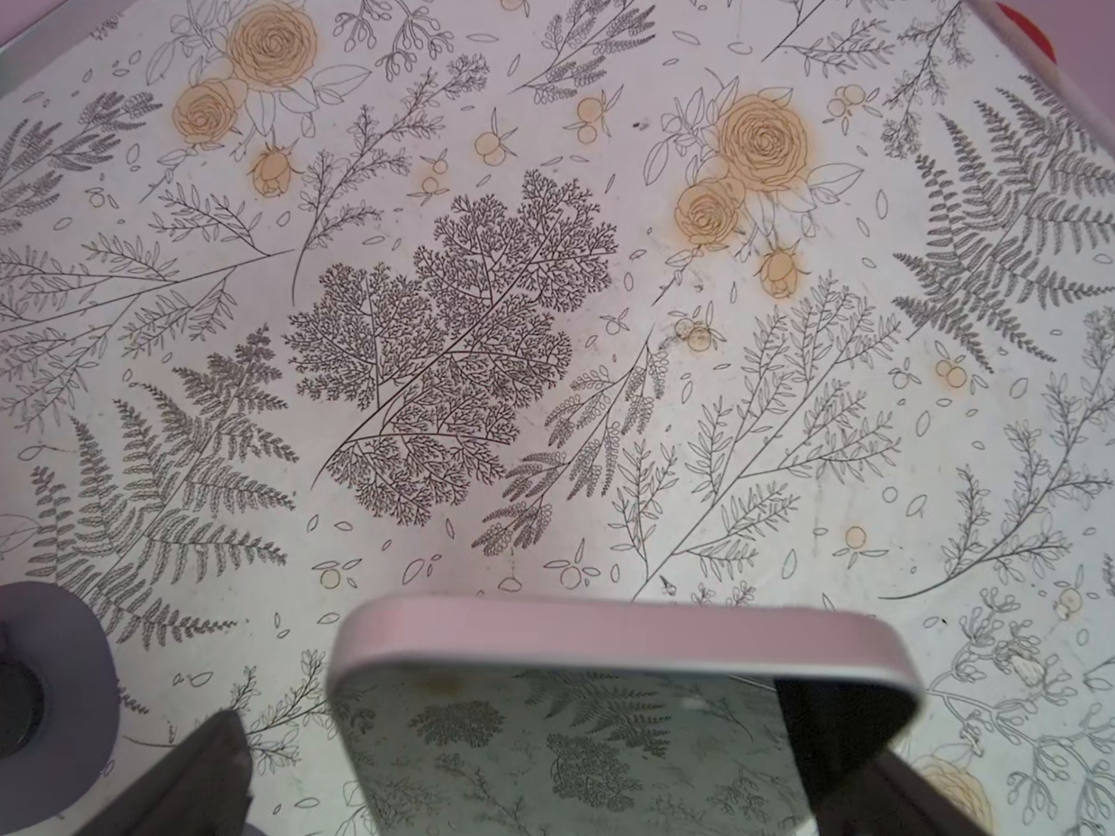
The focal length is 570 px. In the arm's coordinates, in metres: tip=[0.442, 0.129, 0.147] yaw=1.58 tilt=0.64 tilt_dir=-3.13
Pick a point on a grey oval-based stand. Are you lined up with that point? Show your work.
Grey oval-based stand: at (14, 790)
Going straight down, the gripper lands at: (522, 611)
Error right in the image ≈ -0.190 m
Error up in the image ≈ -0.059 m
Image right, in the arm's axes = (cos(yaw), sin(yaw)) = (cos(1.58), sin(1.58)) = (-0.009, 1.000)
Image up, in the arm's axes = (-sin(yaw), cos(yaw)) = (-1.000, -0.009)
Move = error right * image right + error up * image up = -0.190 * (-0.009, 1.000) + (-0.059) * (-1.000, -0.009) = (0.061, -0.189) m
New position = tip + move = (0.442, 0.129) + (0.061, -0.189) = (0.503, -0.060) m
Length of the move = sqrt(0.061^2 + (-0.189)^2) = 0.199 m
Lined up (within 0.02 m)? 0.199 >= 0.02, so no
